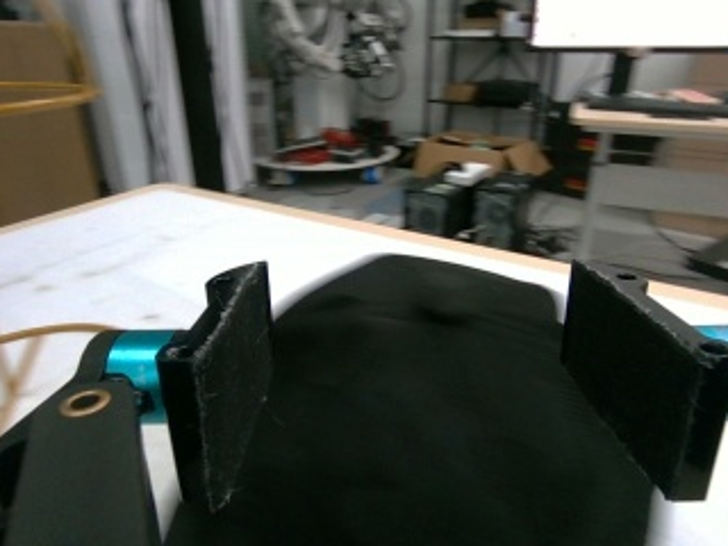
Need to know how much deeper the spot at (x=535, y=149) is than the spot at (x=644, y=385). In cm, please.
265.5 cm
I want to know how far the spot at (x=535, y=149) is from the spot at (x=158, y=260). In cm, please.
260.9 cm
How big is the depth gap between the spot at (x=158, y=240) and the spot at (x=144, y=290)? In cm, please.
10.7 cm
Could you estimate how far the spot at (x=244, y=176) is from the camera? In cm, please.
260.3 cm
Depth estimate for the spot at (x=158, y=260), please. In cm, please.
49.6 cm
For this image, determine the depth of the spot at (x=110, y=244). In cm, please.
53.8 cm
